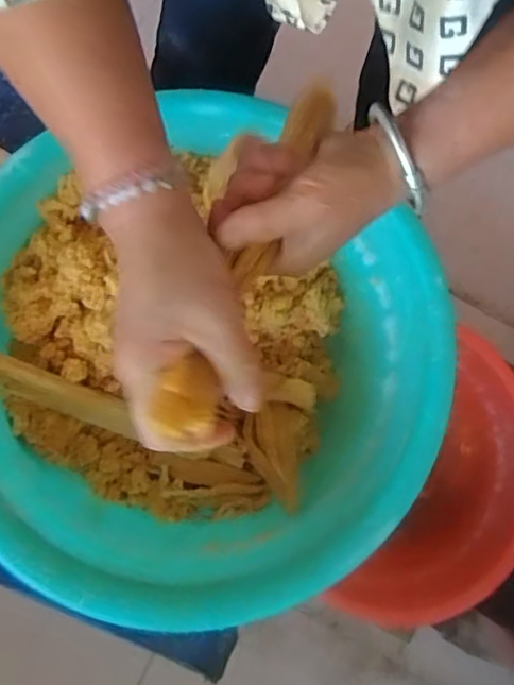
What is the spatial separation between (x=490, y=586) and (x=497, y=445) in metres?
0.212

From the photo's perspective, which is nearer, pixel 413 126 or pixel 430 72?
pixel 430 72

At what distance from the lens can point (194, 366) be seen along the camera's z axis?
0.320 meters

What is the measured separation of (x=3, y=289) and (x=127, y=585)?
0.267 m

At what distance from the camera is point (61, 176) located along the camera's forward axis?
0.551 m

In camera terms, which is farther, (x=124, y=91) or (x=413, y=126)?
(x=413, y=126)

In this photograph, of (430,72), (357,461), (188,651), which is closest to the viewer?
(430,72)

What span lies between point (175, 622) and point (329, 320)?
0.309 meters

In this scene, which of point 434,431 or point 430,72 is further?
point 434,431

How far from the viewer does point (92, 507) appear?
0.592 meters

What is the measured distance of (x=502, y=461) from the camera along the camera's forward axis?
3.444ft

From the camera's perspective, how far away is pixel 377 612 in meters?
1.084

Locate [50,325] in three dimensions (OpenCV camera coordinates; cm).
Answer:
(-18.0, -2.0, 55.8)

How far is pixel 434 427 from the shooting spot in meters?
0.534

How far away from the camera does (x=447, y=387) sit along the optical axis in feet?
1.759

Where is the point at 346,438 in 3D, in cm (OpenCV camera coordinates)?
(8.9, 8.6, 62.6)

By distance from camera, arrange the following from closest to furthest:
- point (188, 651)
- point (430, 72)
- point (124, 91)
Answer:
point (430, 72), point (124, 91), point (188, 651)

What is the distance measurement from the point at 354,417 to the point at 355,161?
0.355 metres

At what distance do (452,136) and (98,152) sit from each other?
0.196 metres

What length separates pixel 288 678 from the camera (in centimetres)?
117.8

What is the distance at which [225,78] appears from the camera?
0.704 m

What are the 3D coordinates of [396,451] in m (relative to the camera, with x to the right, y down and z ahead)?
(0.119, 0.087, 0.545)
